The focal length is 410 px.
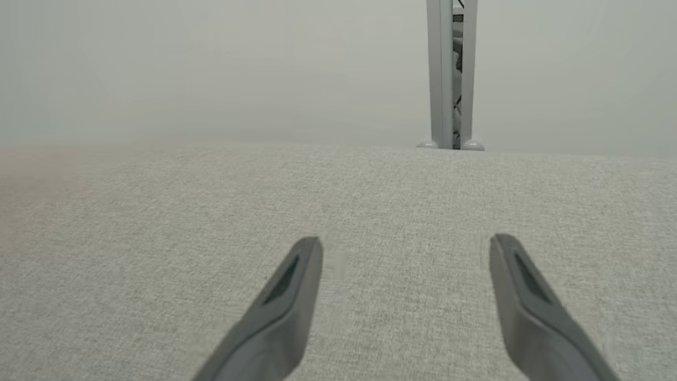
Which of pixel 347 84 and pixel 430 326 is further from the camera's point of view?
pixel 347 84

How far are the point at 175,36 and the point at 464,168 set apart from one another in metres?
0.572

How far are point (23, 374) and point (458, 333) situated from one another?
0.669 ft

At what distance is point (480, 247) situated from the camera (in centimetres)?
23.4

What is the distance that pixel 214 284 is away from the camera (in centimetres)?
23.9

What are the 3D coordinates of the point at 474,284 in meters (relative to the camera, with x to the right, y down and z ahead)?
(0.071, 0.050, 0.209)

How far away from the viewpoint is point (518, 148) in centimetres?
63.4

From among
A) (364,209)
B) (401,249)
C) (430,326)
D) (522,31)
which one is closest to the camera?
(430,326)

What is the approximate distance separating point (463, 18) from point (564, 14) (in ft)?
0.441

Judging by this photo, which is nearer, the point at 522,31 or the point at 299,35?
the point at 522,31

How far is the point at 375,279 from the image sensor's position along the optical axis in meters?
0.223

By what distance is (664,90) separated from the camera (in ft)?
1.686

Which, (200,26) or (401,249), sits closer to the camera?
(401,249)

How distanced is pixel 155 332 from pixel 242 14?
1.838 ft

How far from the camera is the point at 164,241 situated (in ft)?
0.931

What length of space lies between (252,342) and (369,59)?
60.3 cm

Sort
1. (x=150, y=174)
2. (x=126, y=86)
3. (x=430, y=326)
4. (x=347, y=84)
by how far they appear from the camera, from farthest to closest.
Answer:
(x=126, y=86) → (x=347, y=84) → (x=150, y=174) → (x=430, y=326)

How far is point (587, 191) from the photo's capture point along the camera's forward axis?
0.912 feet

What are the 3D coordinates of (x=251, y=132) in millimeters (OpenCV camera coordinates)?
(-151, -102, 765)

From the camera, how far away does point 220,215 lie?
30.4cm

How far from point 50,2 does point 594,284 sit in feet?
2.938

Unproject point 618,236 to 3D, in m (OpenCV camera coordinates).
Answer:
(0.170, 0.027, 0.228)

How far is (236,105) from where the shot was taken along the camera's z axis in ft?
2.451
